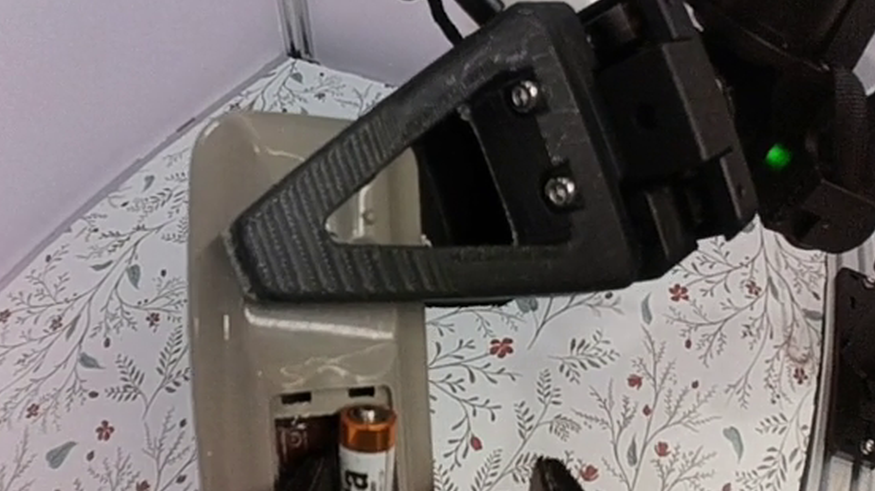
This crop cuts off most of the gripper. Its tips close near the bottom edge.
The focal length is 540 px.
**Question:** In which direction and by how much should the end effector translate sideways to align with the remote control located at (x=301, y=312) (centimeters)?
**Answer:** 2.4cm to the left

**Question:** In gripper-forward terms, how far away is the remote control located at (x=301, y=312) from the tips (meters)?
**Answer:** roughly 0.015m

